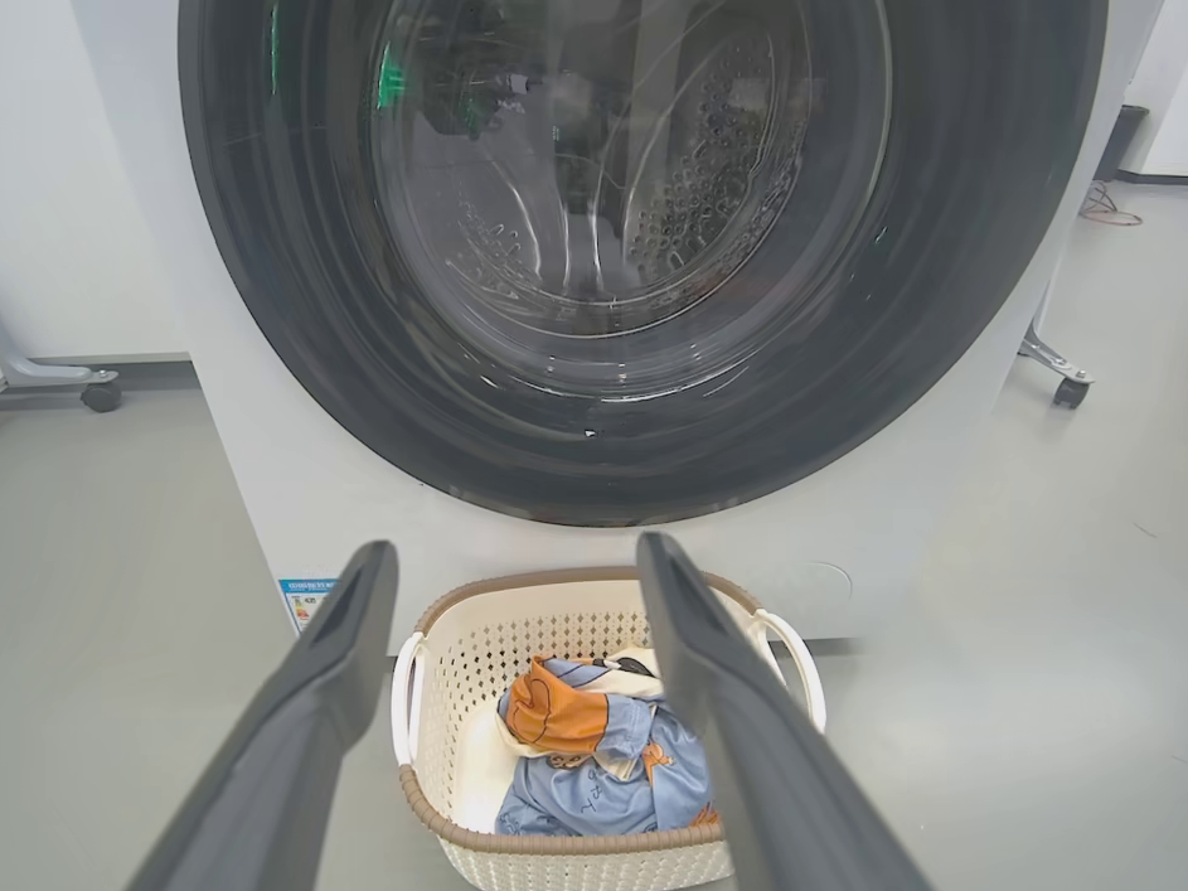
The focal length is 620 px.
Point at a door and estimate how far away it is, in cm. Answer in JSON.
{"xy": [302, 316], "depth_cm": 39.0}
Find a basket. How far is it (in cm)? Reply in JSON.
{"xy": [580, 871], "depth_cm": 39.3}
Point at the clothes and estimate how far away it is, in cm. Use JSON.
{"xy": [600, 763], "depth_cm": 47.4}
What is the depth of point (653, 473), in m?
0.444
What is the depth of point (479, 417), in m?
0.430
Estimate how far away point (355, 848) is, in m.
0.498
